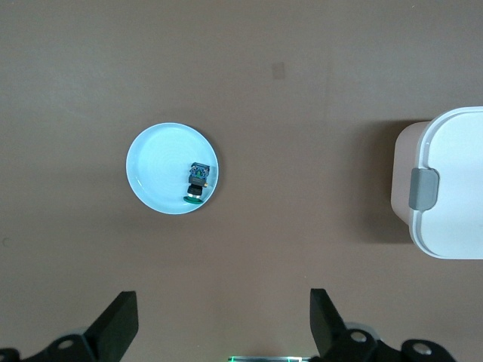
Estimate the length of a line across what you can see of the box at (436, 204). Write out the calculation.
Actual size ≈ 22.2 cm
Edge pixels: (436, 117), (436, 258)
Apparent size = 258 − 117 = 141 px
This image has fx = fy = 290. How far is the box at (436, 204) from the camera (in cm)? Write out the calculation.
Distance from the camera = focal length × actual size ÷ apparent size = 290 × 22.2 ÷ 141 = 45.7 cm
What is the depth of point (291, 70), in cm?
54.9
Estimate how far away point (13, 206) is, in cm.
62.4
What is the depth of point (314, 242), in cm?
62.0
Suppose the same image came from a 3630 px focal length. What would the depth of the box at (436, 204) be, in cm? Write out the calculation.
Distance from the camera = focal length × actual size ÷ apparent size = 3630 × 22.2 ÷ 141 = 571.5 cm
